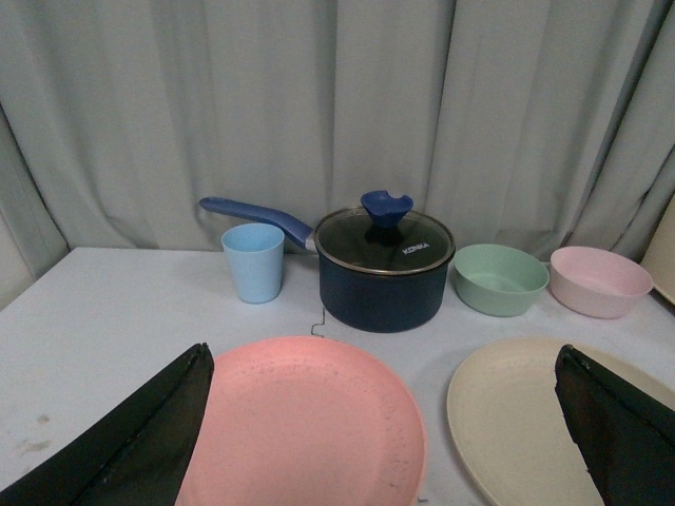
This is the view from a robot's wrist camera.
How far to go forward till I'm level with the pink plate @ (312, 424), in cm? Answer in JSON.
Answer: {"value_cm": 18.0}
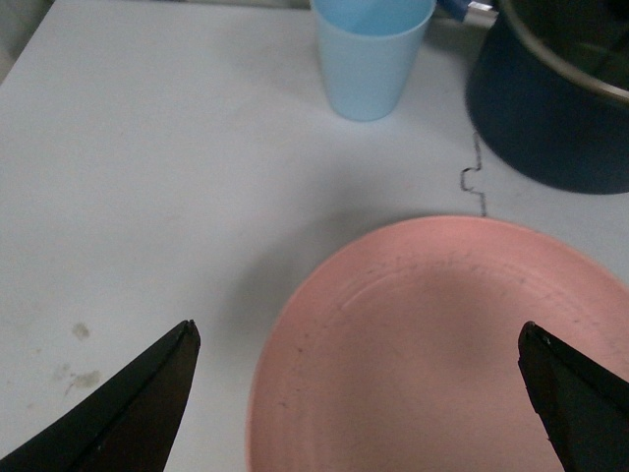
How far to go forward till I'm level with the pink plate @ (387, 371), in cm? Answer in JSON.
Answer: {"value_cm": 7.8}
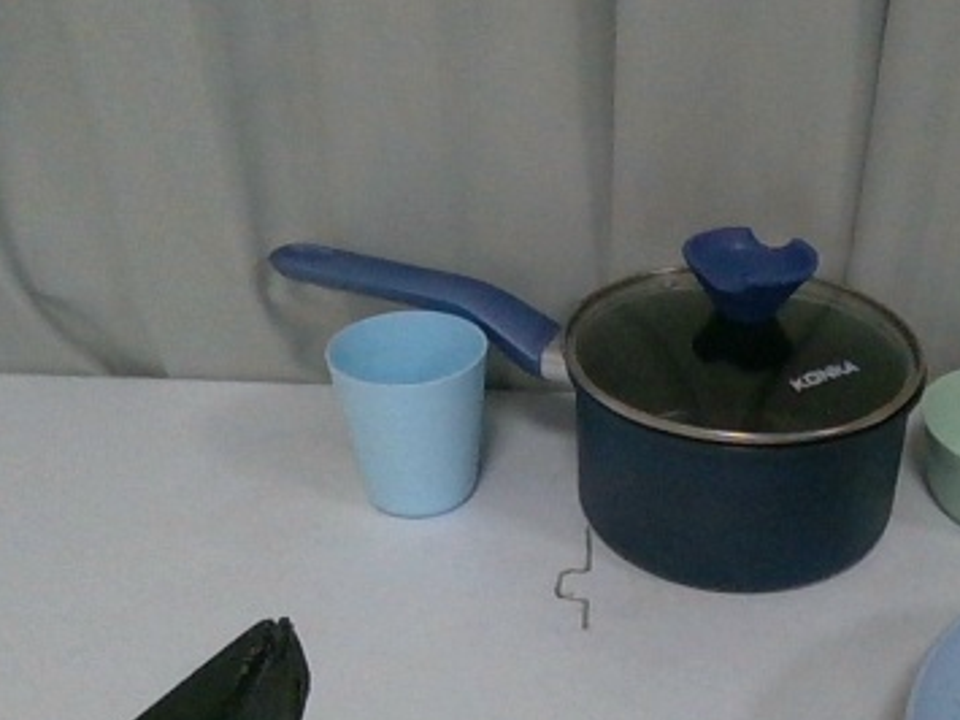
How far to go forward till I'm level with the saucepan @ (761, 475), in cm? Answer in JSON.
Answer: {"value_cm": 30.4}
